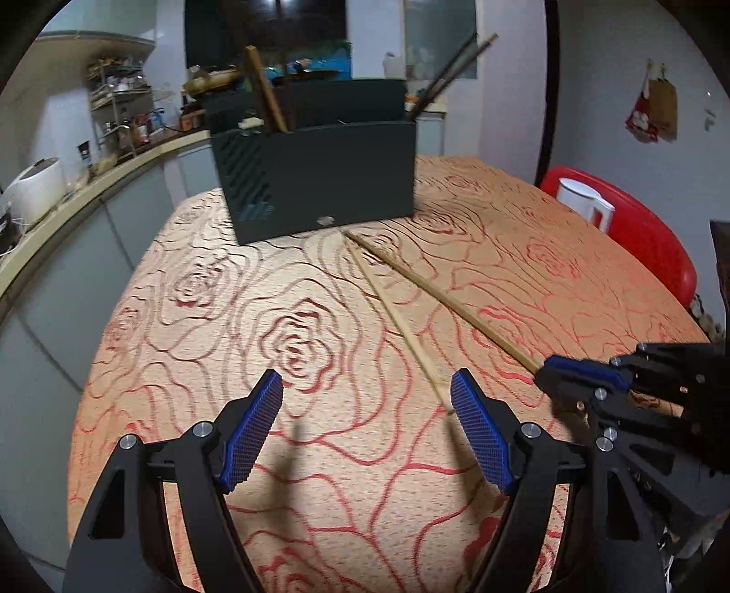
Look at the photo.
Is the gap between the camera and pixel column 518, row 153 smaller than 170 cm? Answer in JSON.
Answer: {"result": true}
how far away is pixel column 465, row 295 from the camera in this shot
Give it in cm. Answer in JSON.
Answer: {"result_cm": 21.3}
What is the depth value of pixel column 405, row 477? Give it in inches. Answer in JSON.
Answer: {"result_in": 4.6}
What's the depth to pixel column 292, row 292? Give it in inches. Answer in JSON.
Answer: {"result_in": 8.8}
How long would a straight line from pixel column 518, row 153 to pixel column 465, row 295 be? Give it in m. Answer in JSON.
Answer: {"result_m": 1.008}
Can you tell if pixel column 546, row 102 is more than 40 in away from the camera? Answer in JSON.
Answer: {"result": true}
